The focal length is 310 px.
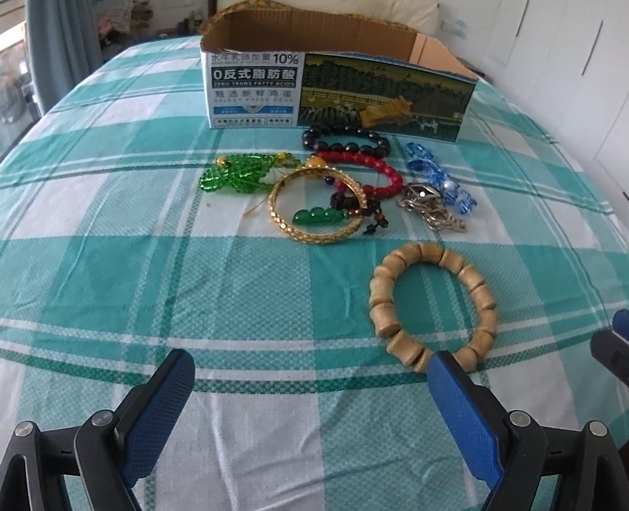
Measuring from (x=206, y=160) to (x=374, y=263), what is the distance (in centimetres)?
16.0

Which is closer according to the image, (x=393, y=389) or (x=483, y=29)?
(x=393, y=389)

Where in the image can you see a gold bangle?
(317, 205)

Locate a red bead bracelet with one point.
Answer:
(363, 168)

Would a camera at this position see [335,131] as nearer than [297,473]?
No

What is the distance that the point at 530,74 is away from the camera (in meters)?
1.692

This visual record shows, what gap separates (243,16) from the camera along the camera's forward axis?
0.330 meters

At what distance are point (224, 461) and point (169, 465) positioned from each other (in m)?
0.026

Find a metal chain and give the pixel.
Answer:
[431,208]

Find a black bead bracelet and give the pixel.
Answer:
[345,137]

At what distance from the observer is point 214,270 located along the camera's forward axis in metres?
0.175

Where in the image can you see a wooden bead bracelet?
(434, 304)

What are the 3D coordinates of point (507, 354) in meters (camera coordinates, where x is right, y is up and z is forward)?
(0.121, -0.061, 0.161)

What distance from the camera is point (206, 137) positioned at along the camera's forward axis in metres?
0.267

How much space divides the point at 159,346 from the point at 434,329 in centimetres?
15.2

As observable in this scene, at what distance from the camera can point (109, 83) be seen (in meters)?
0.365

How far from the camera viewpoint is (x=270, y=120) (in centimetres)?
28.1

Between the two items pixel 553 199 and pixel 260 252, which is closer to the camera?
pixel 260 252

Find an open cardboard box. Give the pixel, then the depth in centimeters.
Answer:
[338,84], 25.9 centimeters

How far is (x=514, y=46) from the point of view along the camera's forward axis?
1761 millimetres

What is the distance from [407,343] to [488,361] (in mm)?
60

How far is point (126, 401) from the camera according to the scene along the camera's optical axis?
71 mm

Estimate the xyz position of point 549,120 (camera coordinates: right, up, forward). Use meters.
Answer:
(1.702, 0.997, 1.632)
